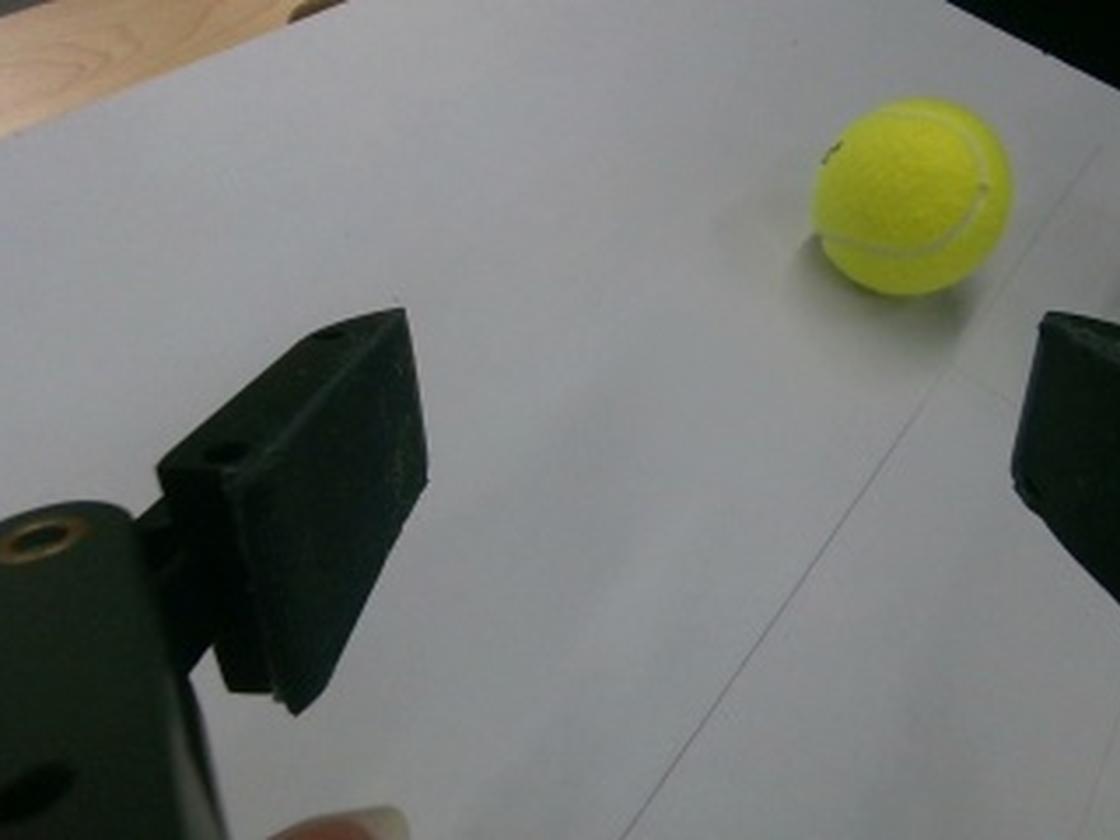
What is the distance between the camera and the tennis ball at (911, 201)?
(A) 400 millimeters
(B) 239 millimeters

B

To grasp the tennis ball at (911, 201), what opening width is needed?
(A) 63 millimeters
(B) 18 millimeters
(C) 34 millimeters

A

